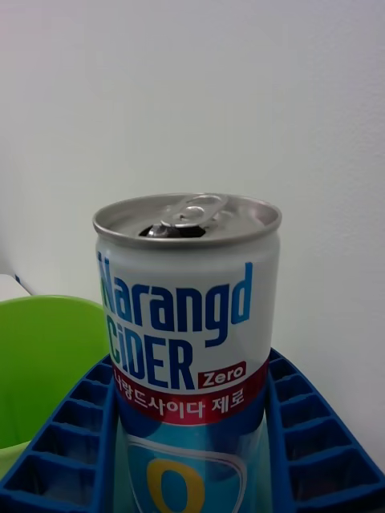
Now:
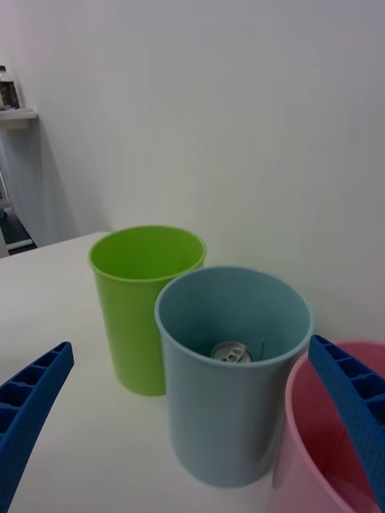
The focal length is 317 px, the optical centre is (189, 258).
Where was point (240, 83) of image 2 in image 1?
[186, 83]
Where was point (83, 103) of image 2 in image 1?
out of view
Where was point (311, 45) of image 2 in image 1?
[308, 20]
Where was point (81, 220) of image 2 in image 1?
out of view
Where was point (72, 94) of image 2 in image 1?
out of view
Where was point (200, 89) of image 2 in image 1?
[126, 91]
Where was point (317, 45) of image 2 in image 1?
[318, 19]
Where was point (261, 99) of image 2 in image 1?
[220, 108]
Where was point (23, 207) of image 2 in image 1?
out of view
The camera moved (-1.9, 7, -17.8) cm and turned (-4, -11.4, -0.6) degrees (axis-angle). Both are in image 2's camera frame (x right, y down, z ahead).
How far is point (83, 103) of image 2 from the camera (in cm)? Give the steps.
In image 1: out of view, so can't triangulate
Estimated depth ≈ 91.9 cm
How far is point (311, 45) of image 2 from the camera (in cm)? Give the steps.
In image 1: (308, 20)
Lens distortion: too large to triangulate
Estimated depth ≈ 36.0 cm
